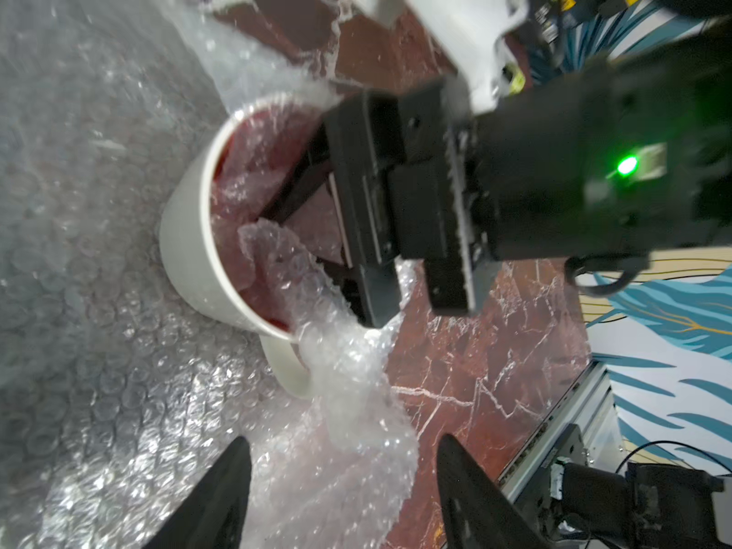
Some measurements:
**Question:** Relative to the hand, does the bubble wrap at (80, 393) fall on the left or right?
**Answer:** Left.

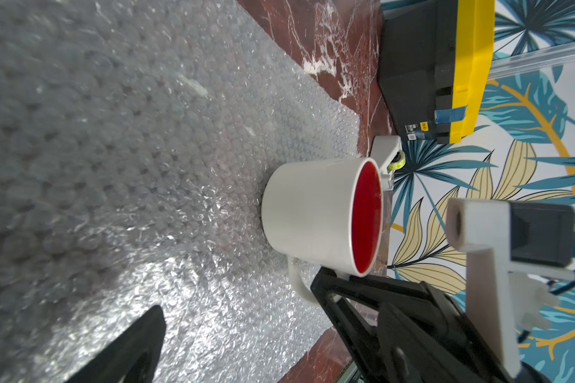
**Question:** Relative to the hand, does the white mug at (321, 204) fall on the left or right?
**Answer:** Right.

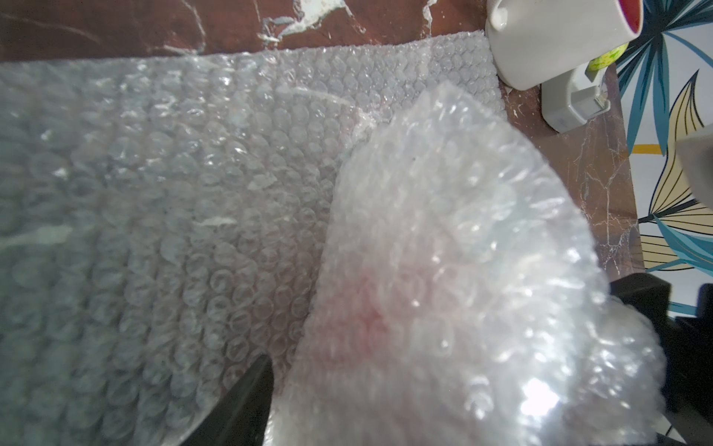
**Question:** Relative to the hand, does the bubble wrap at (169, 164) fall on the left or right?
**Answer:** Left.

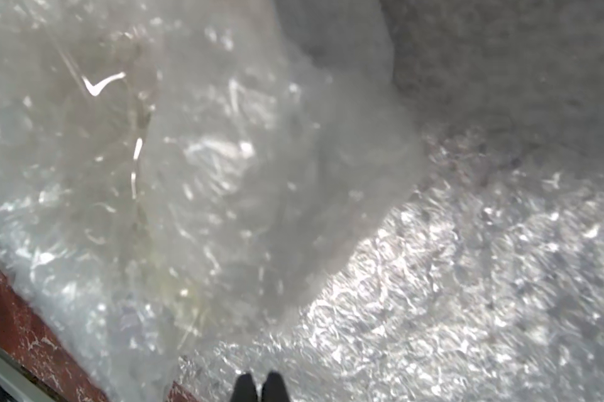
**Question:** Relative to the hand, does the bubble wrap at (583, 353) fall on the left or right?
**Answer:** Right.

